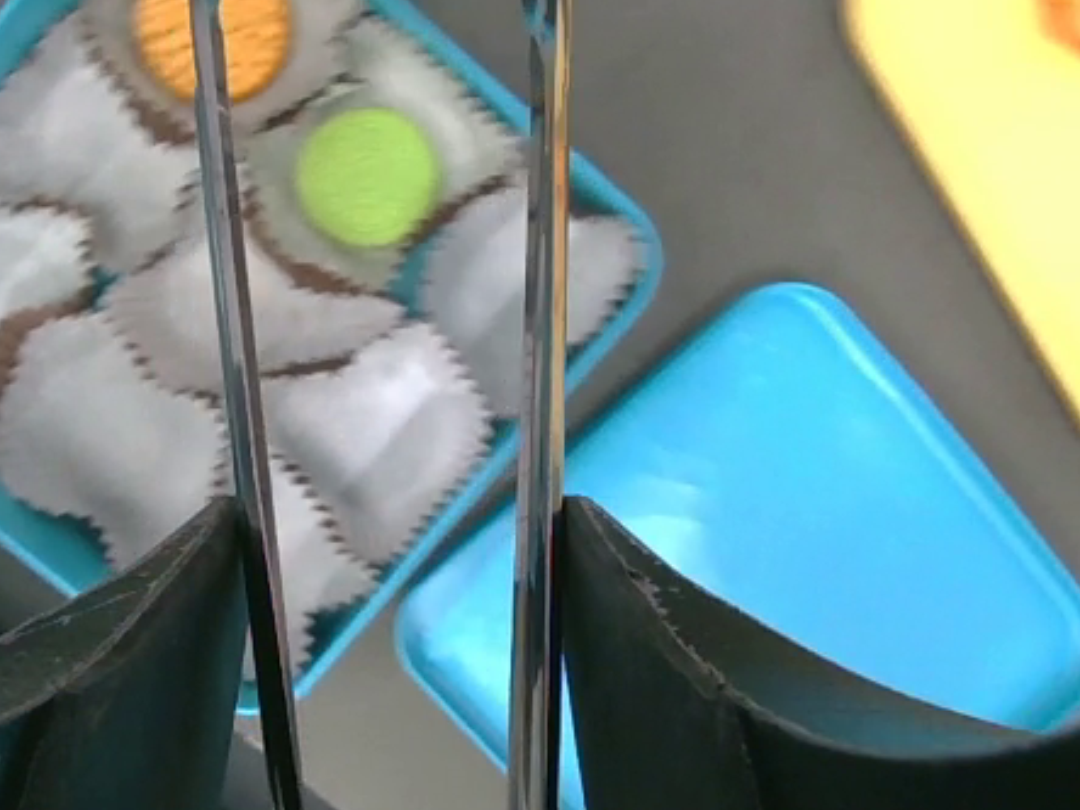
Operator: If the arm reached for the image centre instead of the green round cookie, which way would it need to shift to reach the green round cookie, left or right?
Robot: left
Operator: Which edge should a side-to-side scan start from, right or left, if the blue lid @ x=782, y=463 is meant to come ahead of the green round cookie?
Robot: right
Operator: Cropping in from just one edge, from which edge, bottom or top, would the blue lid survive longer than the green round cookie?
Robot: top
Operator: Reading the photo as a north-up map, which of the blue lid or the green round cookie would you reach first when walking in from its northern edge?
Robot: the green round cookie
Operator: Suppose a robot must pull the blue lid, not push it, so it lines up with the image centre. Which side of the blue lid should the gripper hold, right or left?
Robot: left
